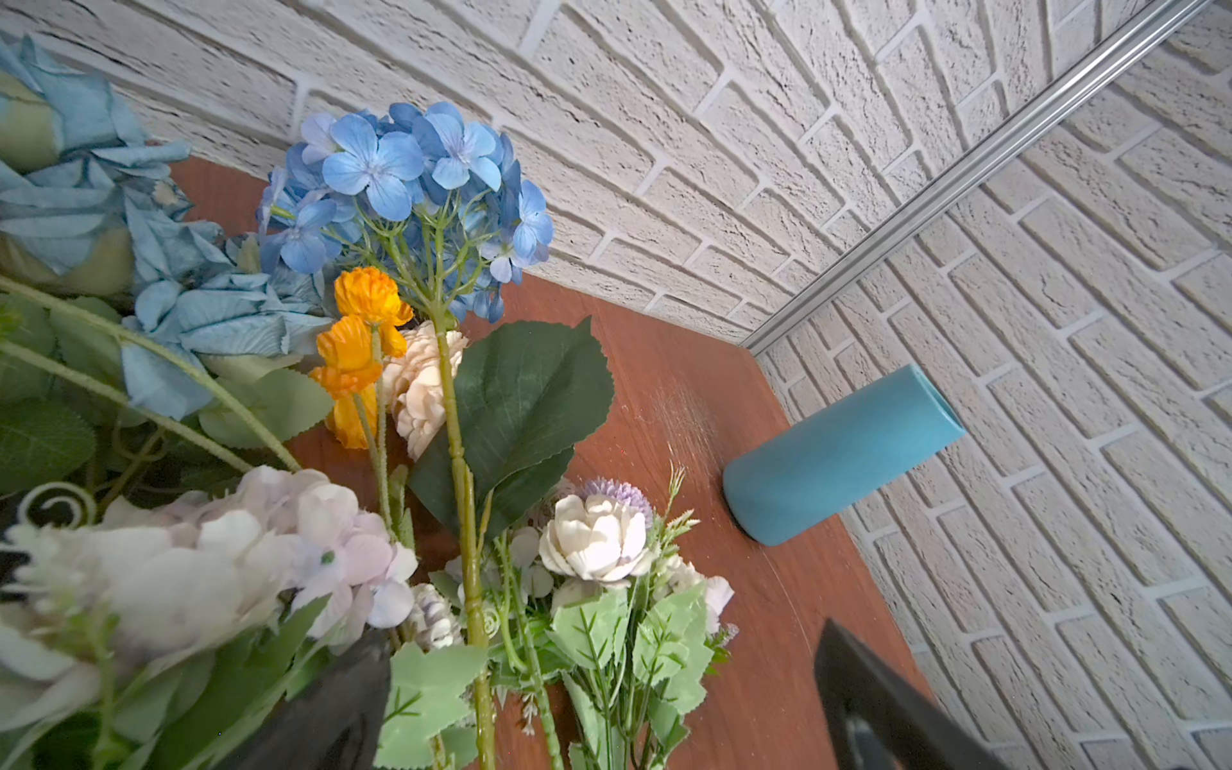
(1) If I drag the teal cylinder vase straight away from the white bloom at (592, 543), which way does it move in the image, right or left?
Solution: right
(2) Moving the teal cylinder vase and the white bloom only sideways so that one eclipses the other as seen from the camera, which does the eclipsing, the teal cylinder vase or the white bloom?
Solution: the white bloom
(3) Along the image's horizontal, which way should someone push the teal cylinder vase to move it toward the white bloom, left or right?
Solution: left
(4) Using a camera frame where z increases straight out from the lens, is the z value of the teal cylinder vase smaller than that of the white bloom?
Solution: no
